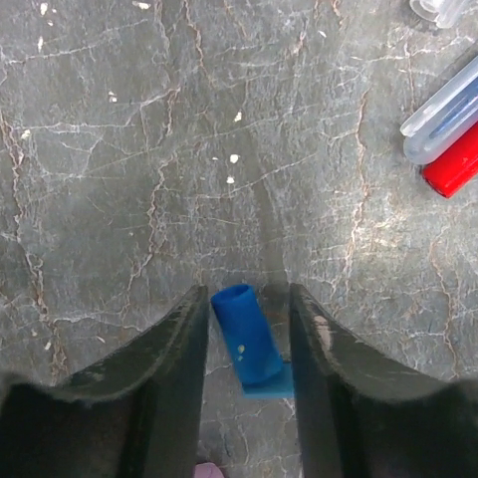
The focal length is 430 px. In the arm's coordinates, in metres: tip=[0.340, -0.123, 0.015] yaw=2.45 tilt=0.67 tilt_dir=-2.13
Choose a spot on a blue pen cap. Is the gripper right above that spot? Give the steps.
Blue pen cap: pixel (254, 353)
Going straight down, the gripper lands at: (248, 294)
Error right in the image ~ 0.004 m
Error up in the image ~ -0.016 m
Image right, in the arm's axes = (cos(yaw), sin(yaw)) = (cos(2.45), sin(2.45)) = (-0.770, 0.638)
Image up, in the arm's axes = (-sin(yaw), cos(yaw)) = (-0.638, -0.770)
Move = error right * image right + error up * image up = 0.004 * (-0.770, 0.638) + (-0.016) * (-0.638, -0.770) = (0.007, 0.015) m
New position = tip + move = (0.340, -0.123) + (0.007, 0.015) = (0.347, -0.108) m
Length of the move = sqrt(0.007**2 + 0.015**2) = 0.017 m
Lined up (within 0.02 m)? 0.017 < 0.02, so yes
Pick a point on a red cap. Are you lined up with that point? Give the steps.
Red cap: pixel (447, 173)
Going straight down, the gripper lands at: (248, 294)
Error right in the image ~ 0.064 m
Error up in the image ~ 0.041 m
Image right, in the arm's axes = (cos(yaw), sin(yaw)) = (cos(2.45), sin(2.45)) = (-0.770, 0.638)
Image up, in the arm's axes = (-sin(yaw), cos(yaw)) = (-0.638, -0.770)
Move = error right * image right + error up * image up = 0.064 * (-0.770, 0.638) + 0.041 * (-0.638, -0.770) = (-0.075, 0.009) m
New position = tip + move = (0.340, -0.123) + (-0.075, 0.009) = (0.265, -0.114) m
Length of the move = sqrt((-0.075)**2 + 0.009**2) = 0.076 m
Lined up (within 0.02 m)? 0.076 >= 0.02, so no
